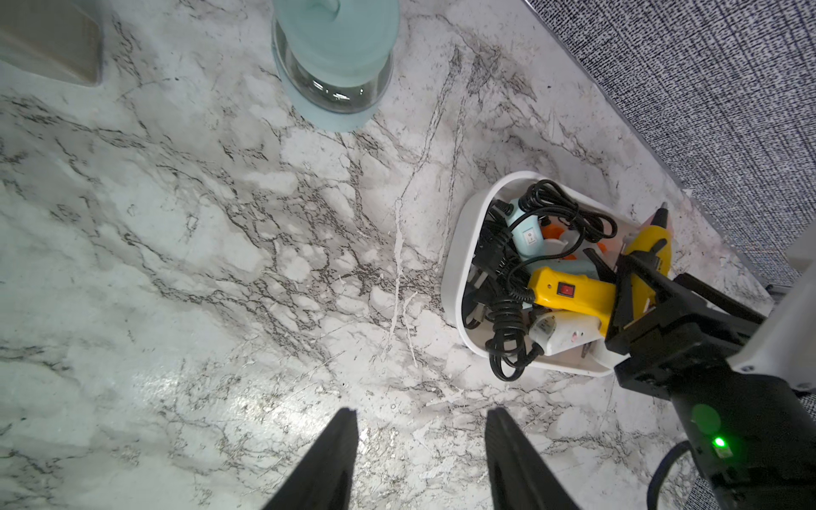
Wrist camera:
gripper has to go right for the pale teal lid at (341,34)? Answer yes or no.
No

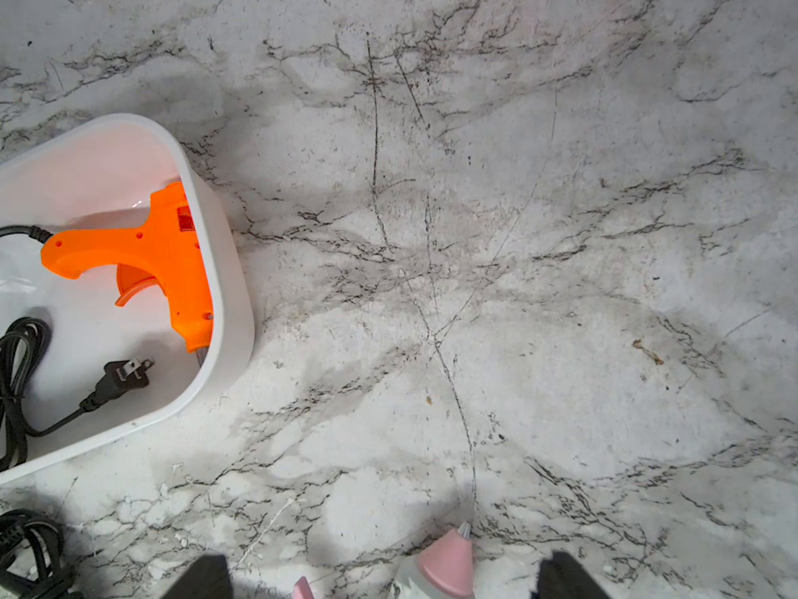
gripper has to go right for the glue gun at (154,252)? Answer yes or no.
No

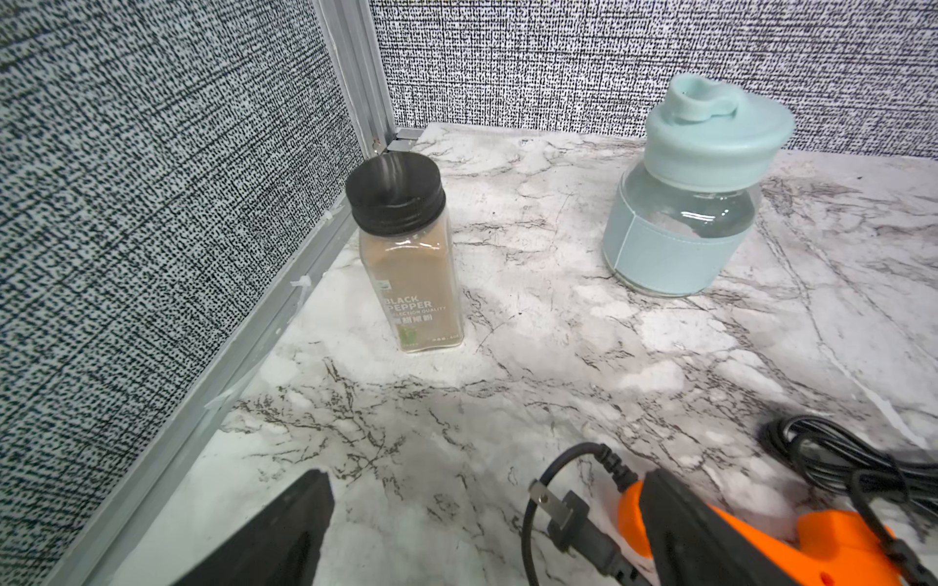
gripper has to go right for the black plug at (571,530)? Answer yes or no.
Yes

